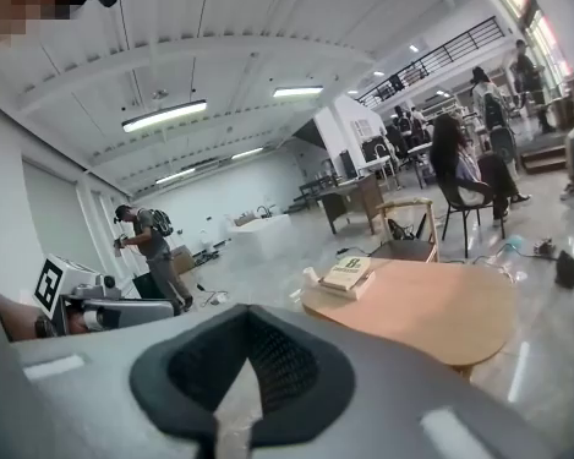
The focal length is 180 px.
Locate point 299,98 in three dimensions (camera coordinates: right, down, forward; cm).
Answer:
(41.8, -318.3, 396.9)

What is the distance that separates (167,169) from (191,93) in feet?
8.45

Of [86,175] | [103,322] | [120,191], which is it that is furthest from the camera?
[120,191]

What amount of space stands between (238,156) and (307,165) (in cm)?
210.1

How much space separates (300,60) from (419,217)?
3.03 meters

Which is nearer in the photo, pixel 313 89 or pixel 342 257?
pixel 342 257

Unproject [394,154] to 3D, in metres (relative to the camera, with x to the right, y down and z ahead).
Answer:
(2.860, -1.854, 4.422)

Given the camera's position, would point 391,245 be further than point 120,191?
No

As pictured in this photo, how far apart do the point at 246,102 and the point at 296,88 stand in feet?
3.39

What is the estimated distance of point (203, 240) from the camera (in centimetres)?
447.7

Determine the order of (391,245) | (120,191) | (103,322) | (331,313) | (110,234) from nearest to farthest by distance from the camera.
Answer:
(103,322), (331,313), (391,245), (110,234), (120,191)

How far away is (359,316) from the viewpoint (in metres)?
0.75

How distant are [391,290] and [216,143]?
489.0 cm

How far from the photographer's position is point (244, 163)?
15.591 ft

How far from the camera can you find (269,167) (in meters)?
5.07

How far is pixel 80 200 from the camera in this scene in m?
1.84

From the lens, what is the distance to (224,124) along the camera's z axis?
3.39 metres

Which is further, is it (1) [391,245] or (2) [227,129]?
(2) [227,129]

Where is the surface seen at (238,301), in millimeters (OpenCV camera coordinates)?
(-566, 885, 2127)

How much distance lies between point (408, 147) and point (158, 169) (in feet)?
20.43

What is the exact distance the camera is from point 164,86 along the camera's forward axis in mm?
1635

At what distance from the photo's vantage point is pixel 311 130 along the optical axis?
5.24 metres

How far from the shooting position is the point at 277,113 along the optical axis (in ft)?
13.64
